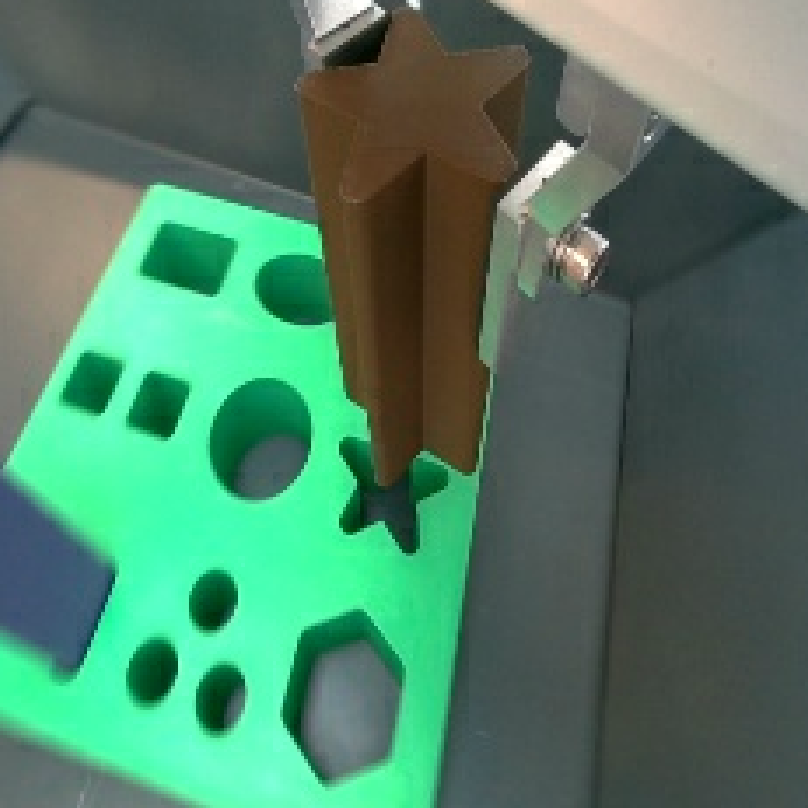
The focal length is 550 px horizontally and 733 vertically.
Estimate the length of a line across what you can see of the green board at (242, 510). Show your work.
Physical size ~ 22.4 cm
Edge pixels: (16, 455), (462, 564)
Size in pixels = sqrt((462 - 16)**2 + (564 - 455)**2) = 459 px
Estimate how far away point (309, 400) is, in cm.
28.9
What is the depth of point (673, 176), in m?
0.324
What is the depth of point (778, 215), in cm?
31.7
